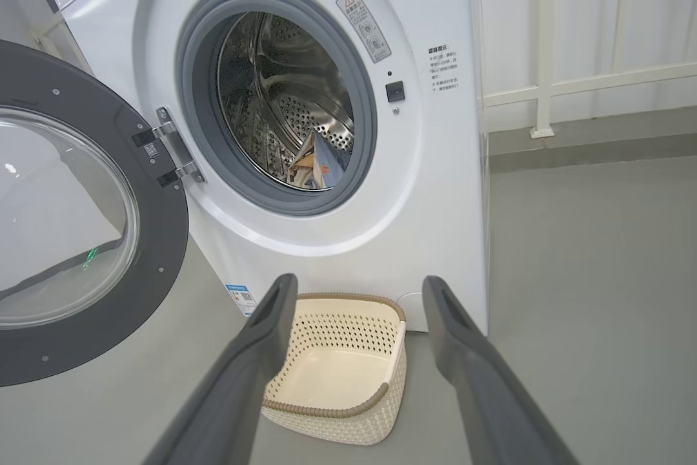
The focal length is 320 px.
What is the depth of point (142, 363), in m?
0.74
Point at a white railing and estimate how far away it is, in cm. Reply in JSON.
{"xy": [538, 92], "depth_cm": 79.2}
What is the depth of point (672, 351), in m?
0.43
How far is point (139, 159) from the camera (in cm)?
46.6
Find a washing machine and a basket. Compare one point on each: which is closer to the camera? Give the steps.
Washing machine: at (108, 162), depth ≈ 43.3 cm
Basket: at (334, 389), depth ≈ 54.1 cm
Comparison: 43.3 < 54.1
Answer: washing machine
